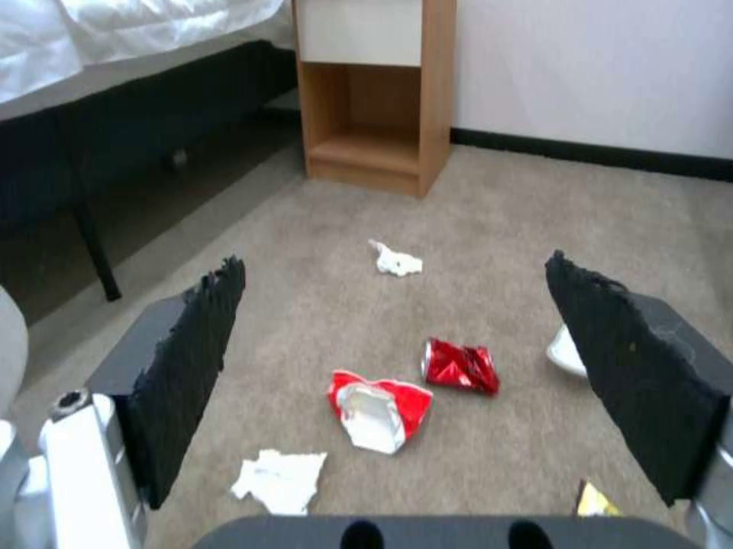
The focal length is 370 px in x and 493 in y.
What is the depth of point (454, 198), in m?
1.068
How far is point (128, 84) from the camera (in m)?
0.738
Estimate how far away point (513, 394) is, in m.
0.583
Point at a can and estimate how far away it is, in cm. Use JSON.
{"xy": [461, 367], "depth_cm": 58.1}
